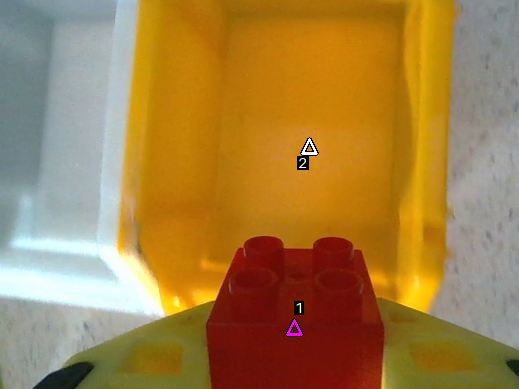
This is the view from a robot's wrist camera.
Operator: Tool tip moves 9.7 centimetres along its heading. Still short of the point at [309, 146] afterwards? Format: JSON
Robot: {"result": true}
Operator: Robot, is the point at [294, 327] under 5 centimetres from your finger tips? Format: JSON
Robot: {"result": true}
